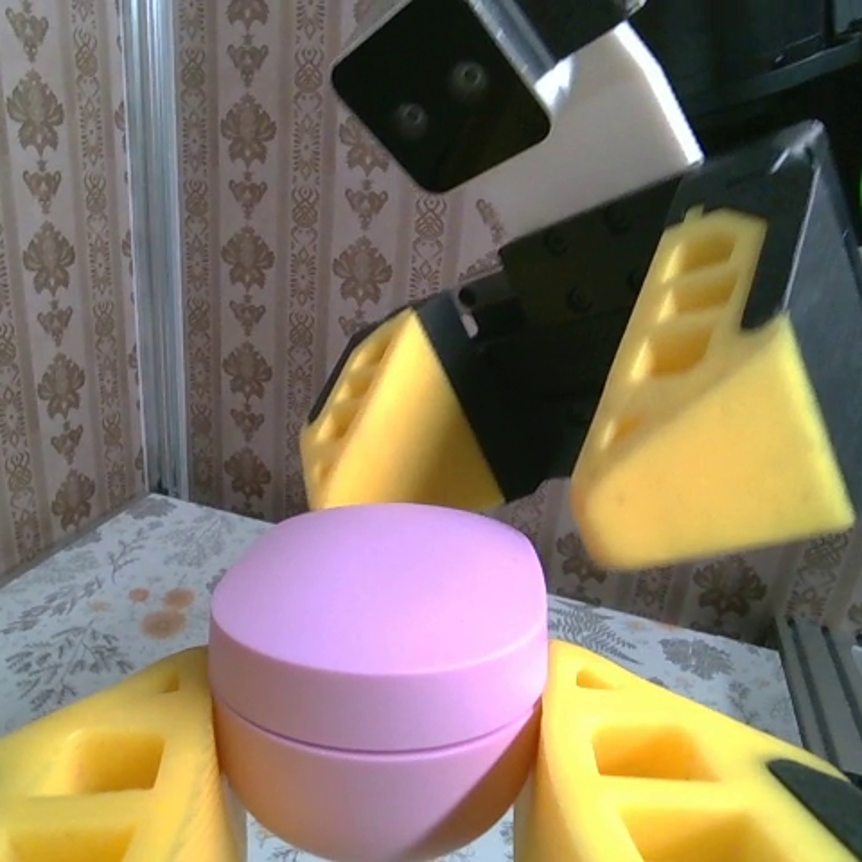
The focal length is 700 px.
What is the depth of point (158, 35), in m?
0.74
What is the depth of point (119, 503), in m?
0.88
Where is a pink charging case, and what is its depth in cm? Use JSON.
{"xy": [378, 642], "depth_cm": 6.8}
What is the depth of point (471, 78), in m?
0.15
